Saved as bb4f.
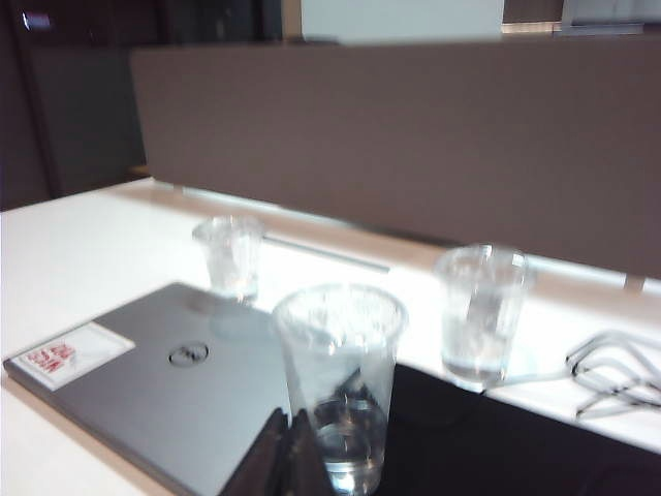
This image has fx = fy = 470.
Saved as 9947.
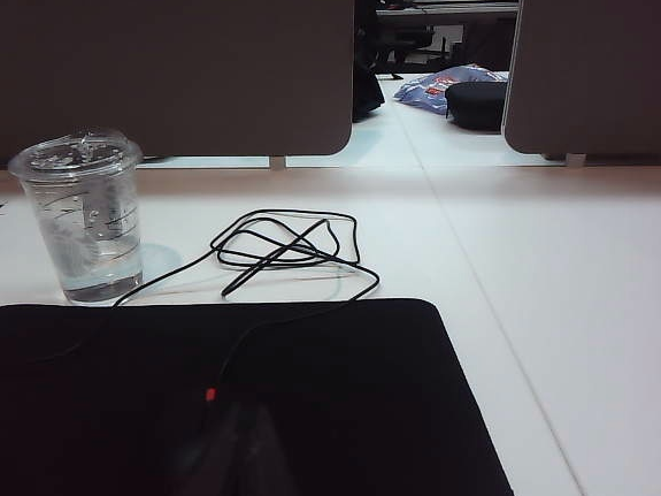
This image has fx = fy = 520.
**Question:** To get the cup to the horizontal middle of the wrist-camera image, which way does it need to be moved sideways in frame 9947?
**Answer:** right

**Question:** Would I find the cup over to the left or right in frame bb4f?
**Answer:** right

